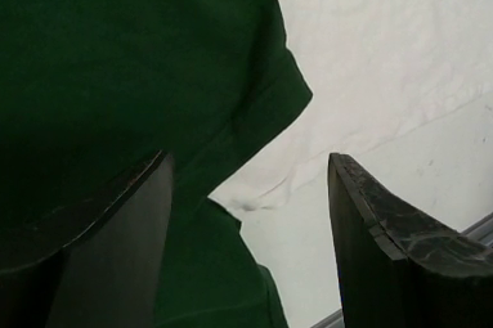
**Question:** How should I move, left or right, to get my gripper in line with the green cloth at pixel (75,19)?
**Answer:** Left.

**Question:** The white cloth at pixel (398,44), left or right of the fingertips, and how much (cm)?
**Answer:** Right 10.2 cm.

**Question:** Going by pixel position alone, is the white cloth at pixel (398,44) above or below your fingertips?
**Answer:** Above.

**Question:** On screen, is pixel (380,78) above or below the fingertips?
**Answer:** Above.

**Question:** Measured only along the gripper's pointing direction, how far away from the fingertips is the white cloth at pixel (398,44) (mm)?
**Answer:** 195 mm.

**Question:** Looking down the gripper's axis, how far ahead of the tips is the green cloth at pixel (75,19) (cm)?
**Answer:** 7.9 cm.

